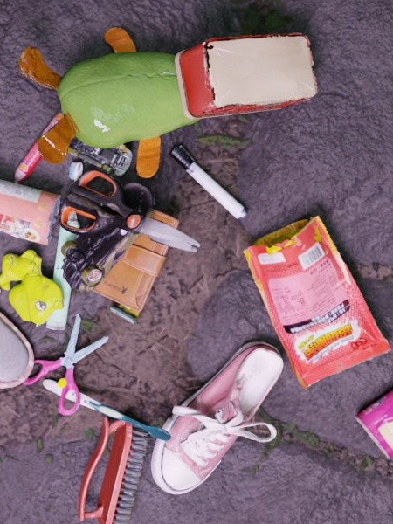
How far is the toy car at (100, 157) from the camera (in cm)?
103.9
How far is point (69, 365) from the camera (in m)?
1.052
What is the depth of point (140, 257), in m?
1.020
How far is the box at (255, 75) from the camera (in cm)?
97.5
